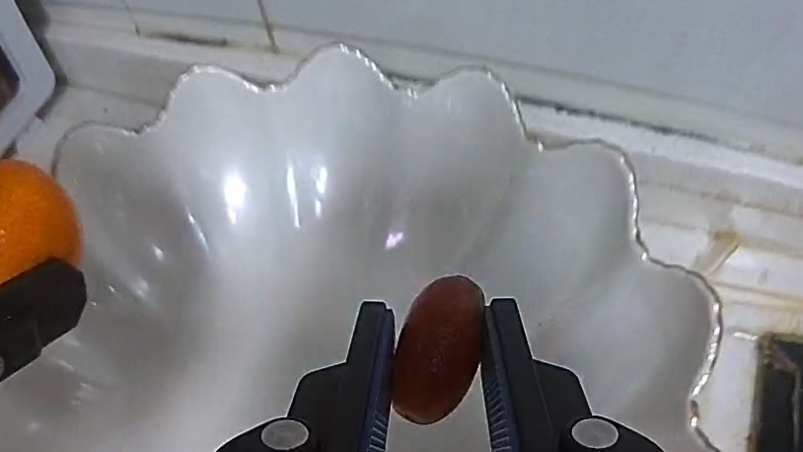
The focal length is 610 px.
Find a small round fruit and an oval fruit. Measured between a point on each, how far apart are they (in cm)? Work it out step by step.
Small round fruit: pixel (8, 216), depth ≈ 12.1 cm
Oval fruit: pixel (435, 354), depth ≈ 10.9 cm
Difference in the image plane ≈ 10.7 cm
Depth difference = 12.1 - 10.9 = 1.2 cm
Distance = sqrt(difference in the image plane^2 + depth difference^2) = sqrt(10.7^2 + 1.2^2) = 10.8 cm
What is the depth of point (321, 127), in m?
0.256
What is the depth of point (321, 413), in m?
0.081
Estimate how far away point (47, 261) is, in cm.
12.6
